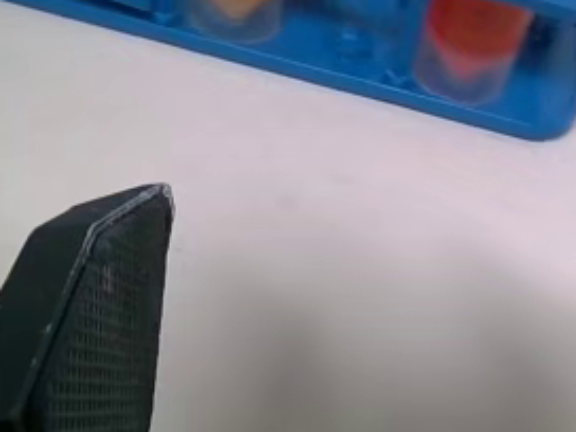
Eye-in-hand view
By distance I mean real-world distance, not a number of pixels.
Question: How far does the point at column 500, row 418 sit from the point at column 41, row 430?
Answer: Close to 12.6 cm.

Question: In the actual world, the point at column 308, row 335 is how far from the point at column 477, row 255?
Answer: About 4.9 cm apart.

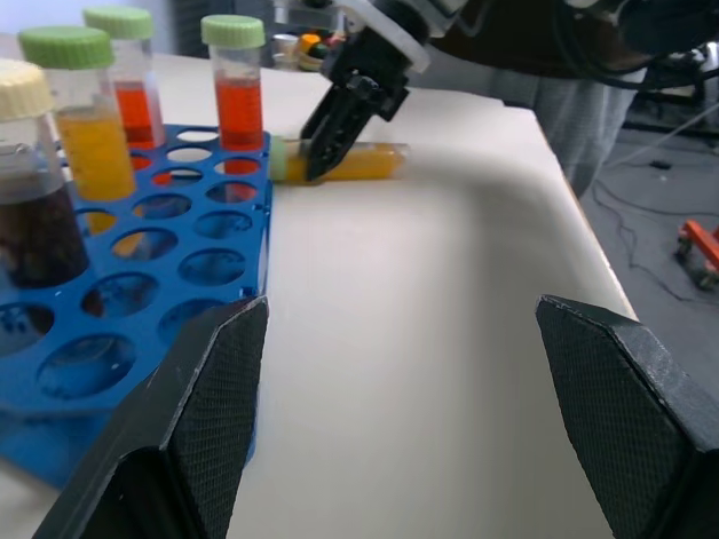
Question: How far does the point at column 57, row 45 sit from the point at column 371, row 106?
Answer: Close to 19.4 cm.

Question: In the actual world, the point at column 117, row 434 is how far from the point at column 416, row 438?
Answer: About 14.2 cm apart.

